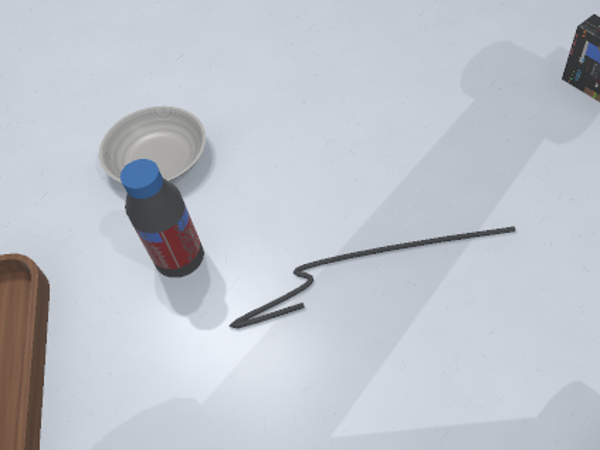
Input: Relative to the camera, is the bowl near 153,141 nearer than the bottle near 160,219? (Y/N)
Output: N
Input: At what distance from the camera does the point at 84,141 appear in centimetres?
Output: 71.8cm
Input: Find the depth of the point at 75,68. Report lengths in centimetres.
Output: 78.9cm
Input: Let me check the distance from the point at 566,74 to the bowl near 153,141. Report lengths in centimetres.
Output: 45.0cm
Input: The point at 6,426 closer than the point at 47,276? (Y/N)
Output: Y
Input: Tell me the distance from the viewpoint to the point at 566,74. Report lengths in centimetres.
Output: 69.1cm
